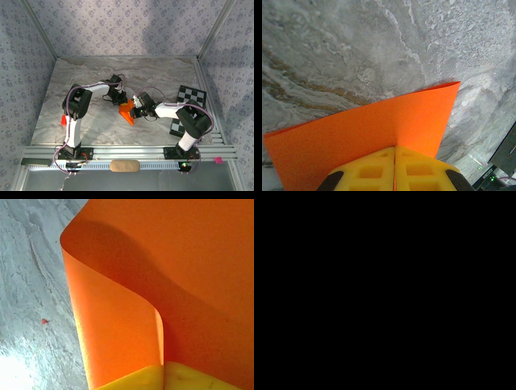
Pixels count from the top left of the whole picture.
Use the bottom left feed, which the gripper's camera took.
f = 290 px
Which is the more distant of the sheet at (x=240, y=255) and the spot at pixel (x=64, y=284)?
It's the spot at pixel (x=64, y=284).
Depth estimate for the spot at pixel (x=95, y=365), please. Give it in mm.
The camera is 125 millimeters from the spot at pixel (x=95, y=365).
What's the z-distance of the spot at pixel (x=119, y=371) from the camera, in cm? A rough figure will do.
I'd estimate 12 centimeters.
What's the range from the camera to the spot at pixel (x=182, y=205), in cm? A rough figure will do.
The camera is 10 centimeters from the spot at pixel (x=182, y=205).
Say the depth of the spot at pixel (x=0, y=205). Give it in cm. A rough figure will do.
Looks like 18 centimeters.
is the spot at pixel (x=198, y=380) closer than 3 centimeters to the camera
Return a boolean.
false
